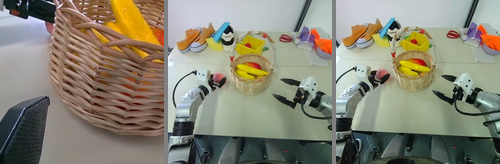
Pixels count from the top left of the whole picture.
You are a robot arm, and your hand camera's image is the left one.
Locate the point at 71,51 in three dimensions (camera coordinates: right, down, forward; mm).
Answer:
(-9, -28, 182)

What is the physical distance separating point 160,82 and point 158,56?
0.091 ft

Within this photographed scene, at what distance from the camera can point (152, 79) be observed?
0.498 feet

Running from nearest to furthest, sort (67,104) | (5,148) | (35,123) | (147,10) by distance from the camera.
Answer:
1. (5,148)
2. (35,123)
3. (67,104)
4. (147,10)

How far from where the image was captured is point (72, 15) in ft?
0.554

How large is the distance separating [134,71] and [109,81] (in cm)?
2.5

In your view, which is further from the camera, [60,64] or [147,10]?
[147,10]

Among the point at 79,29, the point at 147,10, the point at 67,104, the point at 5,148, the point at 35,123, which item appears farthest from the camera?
the point at 147,10

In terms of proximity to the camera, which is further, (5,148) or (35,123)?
(35,123)

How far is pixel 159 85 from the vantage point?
15.4cm

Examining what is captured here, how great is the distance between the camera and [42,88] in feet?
0.839

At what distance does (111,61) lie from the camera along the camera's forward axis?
0.509 ft

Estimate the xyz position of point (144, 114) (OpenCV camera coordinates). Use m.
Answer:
(0.058, 0.030, 0.174)

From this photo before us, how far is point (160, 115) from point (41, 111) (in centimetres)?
12.3

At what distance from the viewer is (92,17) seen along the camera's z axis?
29.5 centimetres

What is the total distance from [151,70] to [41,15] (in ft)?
0.734

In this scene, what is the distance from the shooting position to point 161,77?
0.492 feet

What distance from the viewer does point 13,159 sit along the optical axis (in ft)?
0.203

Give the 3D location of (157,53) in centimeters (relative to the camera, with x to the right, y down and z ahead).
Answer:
(5.3, -2.0, 13.4)

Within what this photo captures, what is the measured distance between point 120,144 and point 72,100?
0.221ft

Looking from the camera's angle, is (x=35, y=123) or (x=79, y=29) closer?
(x=35, y=123)

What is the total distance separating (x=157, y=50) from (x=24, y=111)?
0.329 feet

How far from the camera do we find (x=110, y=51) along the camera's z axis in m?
0.148
